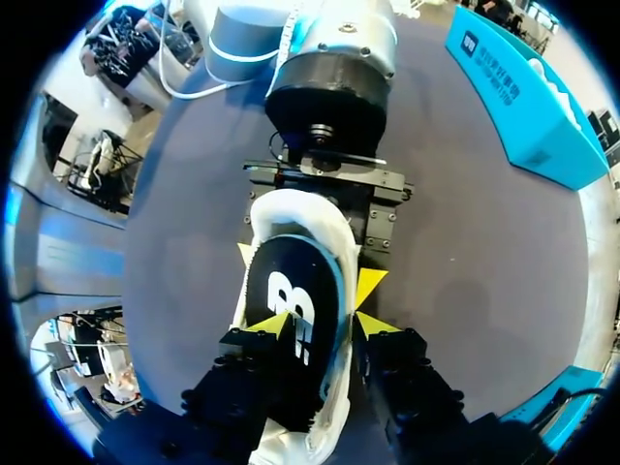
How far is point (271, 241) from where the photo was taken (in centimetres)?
10.0

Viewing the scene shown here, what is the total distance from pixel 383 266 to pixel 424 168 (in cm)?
14.1

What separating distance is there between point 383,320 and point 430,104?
0.977 ft

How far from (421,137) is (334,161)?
15.7 centimetres

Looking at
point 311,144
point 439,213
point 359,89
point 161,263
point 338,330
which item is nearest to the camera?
point 359,89

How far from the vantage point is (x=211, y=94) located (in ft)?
0.882

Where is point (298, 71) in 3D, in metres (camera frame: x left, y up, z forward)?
(0.012, 0.079, 0.072)

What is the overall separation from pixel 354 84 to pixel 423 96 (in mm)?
254

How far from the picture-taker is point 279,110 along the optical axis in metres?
0.090

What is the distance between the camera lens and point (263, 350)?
2.87 inches

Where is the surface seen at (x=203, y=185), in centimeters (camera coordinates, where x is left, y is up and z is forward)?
(15.8, 7.0, 23.0)

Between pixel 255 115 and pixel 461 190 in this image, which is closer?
pixel 461 190

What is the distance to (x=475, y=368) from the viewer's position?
15.8 centimetres

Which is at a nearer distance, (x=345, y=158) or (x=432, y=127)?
(x=345, y=158)

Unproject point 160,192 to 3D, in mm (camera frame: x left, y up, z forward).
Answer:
(259, 73, 240)

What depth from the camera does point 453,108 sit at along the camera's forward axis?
217 millimetres

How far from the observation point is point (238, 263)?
0.207m

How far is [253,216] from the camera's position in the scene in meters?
0.092

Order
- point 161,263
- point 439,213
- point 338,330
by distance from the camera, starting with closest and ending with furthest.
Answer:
point 338,330
point 439,213
point 161,263

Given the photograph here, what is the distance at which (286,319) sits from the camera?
0.098m

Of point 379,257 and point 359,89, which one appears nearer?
point 359,89

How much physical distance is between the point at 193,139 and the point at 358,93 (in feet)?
0.993

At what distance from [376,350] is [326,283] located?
0.040 meters
